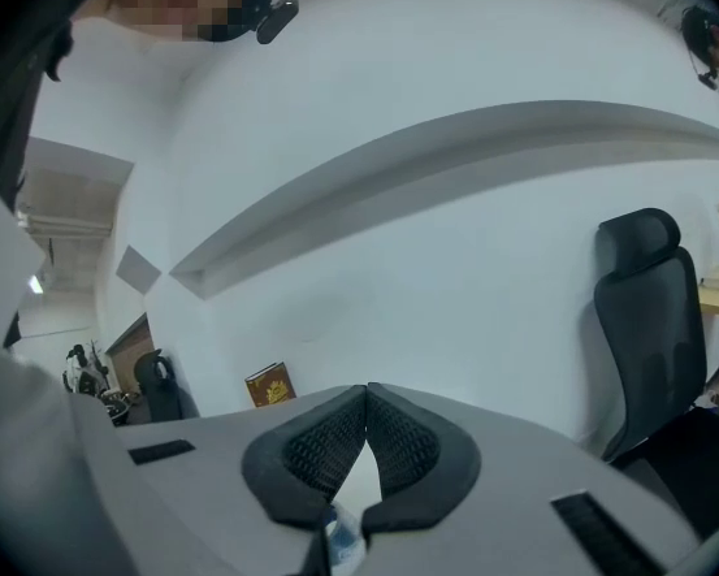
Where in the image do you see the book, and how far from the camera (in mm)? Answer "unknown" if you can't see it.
<269, 385>, 618 mm

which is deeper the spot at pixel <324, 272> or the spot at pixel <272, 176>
spot at pixel <324, 272>

